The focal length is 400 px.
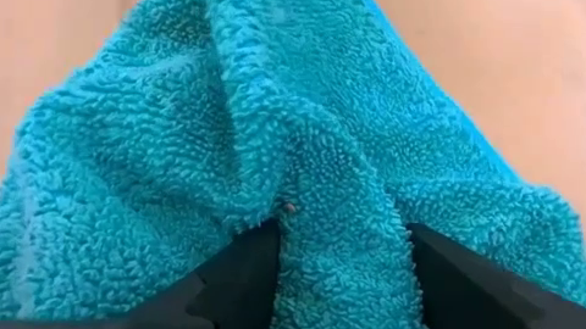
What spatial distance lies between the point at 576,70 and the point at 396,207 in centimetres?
9.4

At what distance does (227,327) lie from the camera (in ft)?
0.23

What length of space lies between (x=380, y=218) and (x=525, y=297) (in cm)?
3.6

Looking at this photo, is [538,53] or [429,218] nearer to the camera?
[429,218]

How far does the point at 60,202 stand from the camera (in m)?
0.09

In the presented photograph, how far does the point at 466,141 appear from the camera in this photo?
11.1 centimetres

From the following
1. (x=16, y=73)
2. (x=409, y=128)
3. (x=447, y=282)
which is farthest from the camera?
(x=16, y=73)

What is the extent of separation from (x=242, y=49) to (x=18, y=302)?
76mm

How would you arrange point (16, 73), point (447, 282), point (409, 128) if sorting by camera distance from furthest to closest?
point (16, 73) > point (409, 128) > point (447, 282)

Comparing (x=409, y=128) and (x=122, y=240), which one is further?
(x=409, y=128)

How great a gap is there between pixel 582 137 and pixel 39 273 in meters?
0.16

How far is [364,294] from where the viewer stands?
8.7cm

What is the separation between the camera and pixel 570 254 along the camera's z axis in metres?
0.10

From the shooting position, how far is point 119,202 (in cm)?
9.1

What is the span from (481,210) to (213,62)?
0.267 ft

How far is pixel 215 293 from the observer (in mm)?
69

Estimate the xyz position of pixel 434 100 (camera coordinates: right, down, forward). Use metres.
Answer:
(0.041, -0.019, 0.114)

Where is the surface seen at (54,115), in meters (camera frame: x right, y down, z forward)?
(-0.055, -0.011, 0.093)

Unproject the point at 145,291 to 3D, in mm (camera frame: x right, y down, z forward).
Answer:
(-31, 27, 85)

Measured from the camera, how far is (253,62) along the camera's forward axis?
0.334ft

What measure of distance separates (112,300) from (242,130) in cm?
4.6

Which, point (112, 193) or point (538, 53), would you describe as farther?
point (538, 53)

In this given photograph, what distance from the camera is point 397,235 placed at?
0.09 m
